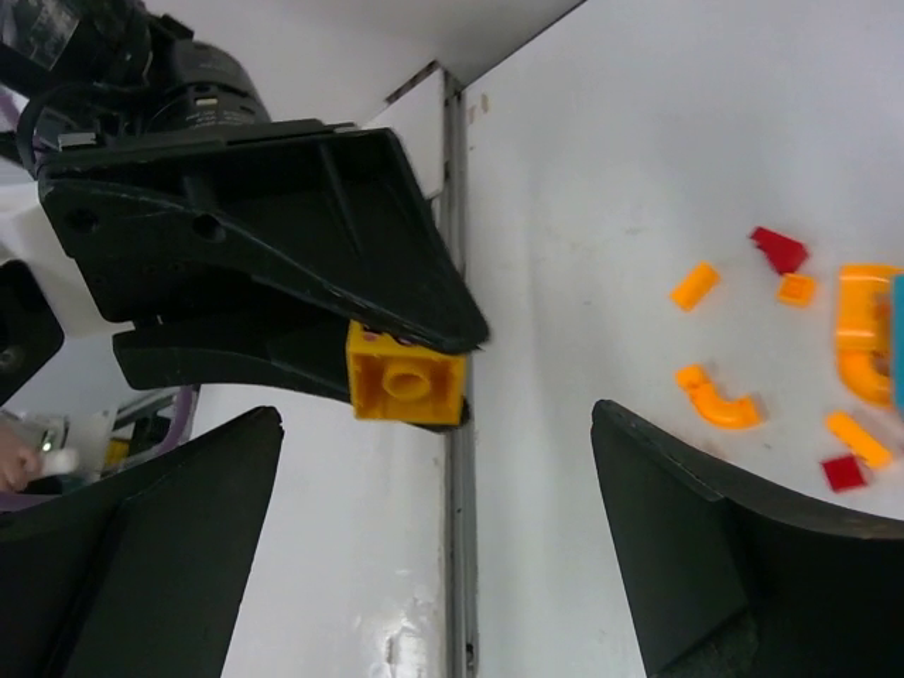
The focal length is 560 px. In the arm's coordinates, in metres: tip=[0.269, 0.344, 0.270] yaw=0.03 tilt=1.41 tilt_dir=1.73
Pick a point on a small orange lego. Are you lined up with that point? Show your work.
Small orange lego: at (701, 278)
Going straight down, the gripper lands at: (717, 530)
Gap right in the image ≈ 0.029 m, after correcting for the viewing angle (in raw pixels, the point is left of the landing spot)
Gap up in the image ≈ 0.150 m
Image right, in the arm's axes = (cos(yaw), sin(yaw)) = (cos(0.03), sin(0.03)) = (1.000, 0.030)
Image up, in the arm's axes = (-sin(yaw), cos(yaw)) = (-0.030, 1.000)
Move = gap right × image right + gap up × image up = 0.029 × (1.000, 0.030) + 0.150 × (-0.030, 1.000) = (0.025, 0.151) m
Goal = tip + move = (0.269, 0.344) + (0.025, 0.151) = (0.294, 0.495) m
Length of the move = √(0.025² + 0.151²) = 0.153 m
Lined up (within 0.02 m)? 0.153 ≥ 0.02, so no
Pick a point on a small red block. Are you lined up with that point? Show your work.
Small red block: at (842, 472)
Going straight down, the gripper lands at: (717, 530)
Gap right in the image ≈ 0.070 m
Gap up in the image ≈ 0.019 m
Image right, in the arm's axes = (cos(yaw), sin(yaw)) = (cos(0.03), sin(0.03)) = (1.000, 0.030)
Image up, in the arm's axes = (-sin(yaw), cos(yaw)) = (-0.030, 1.000)
Move = gap right × image right + gap up × image up = 0.070 × (1.000, 0.030) + 0.019 × (-0.030, 1.000) = (0.069, 0.021) m
Goal = tip + move = (0.269, 0.344) + (0.069, 0.021) = (0.338, 0.365) m
Length of the move = √(0.069² + 0.021²) = 0.072 m
Lined up (within 0.02 m)? 0.072 ≥ 0.02, so no
